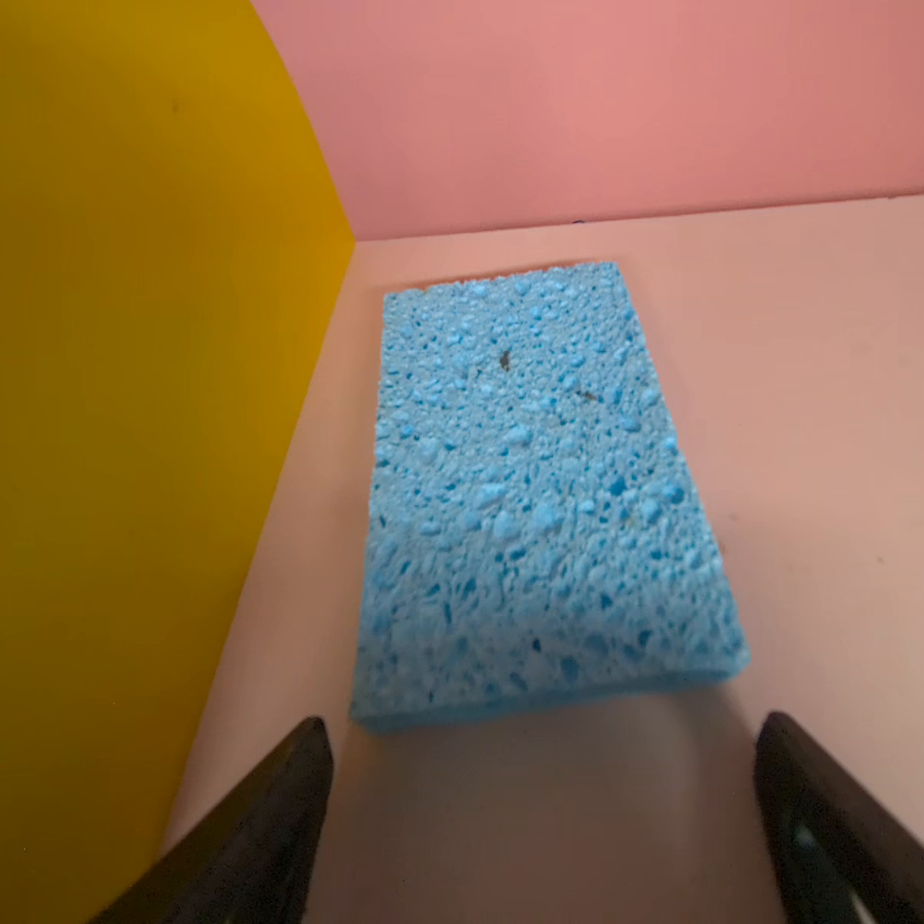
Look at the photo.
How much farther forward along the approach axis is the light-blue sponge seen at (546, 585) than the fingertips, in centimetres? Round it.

Around 2 centimetres to go.

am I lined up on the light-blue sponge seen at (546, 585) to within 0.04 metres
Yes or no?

yes

